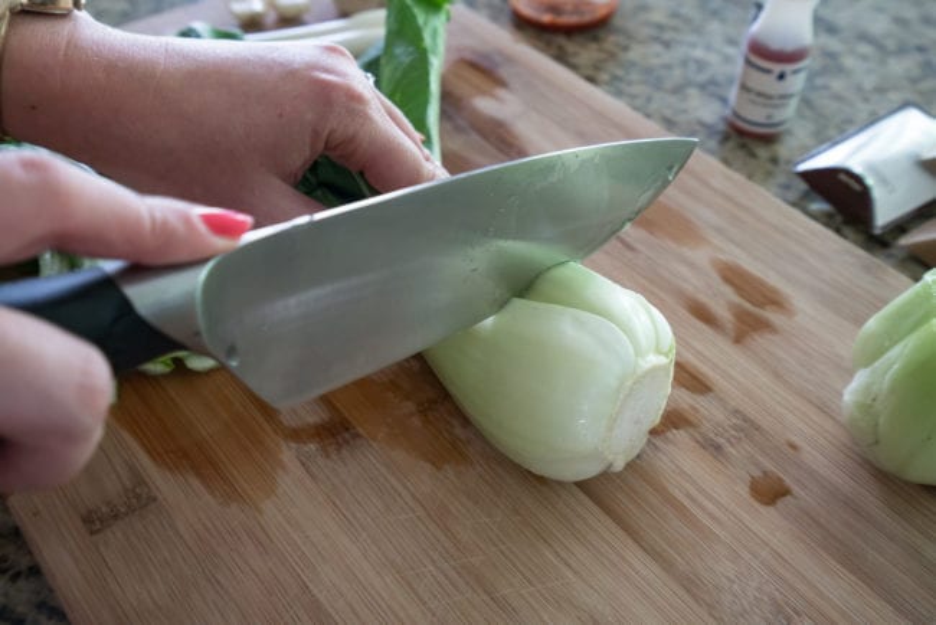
more distant of the bottle label / the bok choy near 565,375: The bottle label
the bok choy near 565,375 to the bottle label near 768,92 dist: 20.6 cm
point 677,523 depth (from camera): 45.4 cm
camera-to-point 182,498 distance: 45.0 cm
estimated depth of point 591,533: 45.1 cm
